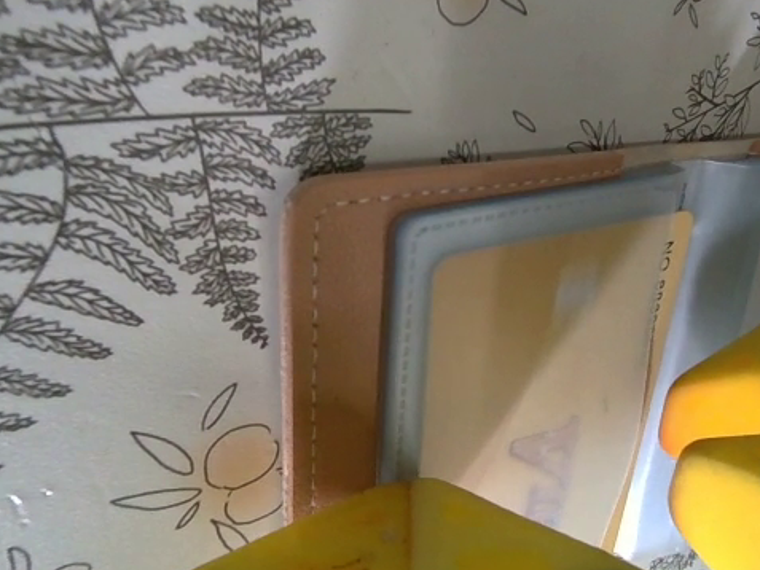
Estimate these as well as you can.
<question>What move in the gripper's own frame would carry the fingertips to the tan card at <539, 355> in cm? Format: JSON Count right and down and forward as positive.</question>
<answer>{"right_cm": 2.1, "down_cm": -1.6, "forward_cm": 1.9}</answer>
